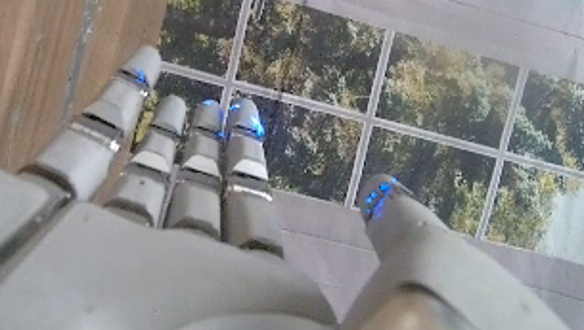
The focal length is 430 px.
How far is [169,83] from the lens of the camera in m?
0.54

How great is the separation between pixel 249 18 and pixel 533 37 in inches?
15.15

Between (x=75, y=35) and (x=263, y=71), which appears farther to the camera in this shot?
(x=263, y=71)

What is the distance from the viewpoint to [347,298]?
62.2cm

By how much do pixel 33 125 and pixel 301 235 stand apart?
40.4cm

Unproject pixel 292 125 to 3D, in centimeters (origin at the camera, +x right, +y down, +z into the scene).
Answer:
(-0.2, -5.0, 57.2)

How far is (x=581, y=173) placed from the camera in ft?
2.10

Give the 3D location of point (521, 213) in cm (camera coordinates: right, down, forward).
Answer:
(32.0, 6.0, 64.0)

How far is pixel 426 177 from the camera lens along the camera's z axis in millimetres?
612

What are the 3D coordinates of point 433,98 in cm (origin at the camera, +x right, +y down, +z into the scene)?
(19.0, -8.5, 59.5)

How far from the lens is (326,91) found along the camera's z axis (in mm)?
572

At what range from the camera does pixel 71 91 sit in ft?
0.95

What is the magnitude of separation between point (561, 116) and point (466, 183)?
15.7 centimetres

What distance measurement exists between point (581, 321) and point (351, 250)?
0.36 m

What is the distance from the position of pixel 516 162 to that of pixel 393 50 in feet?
0.74

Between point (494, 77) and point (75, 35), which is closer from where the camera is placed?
point (75, 35)

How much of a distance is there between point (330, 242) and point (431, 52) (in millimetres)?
274

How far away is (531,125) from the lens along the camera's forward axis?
620 mm

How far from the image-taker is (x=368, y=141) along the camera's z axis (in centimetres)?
59.1

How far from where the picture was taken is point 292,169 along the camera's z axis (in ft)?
1.91
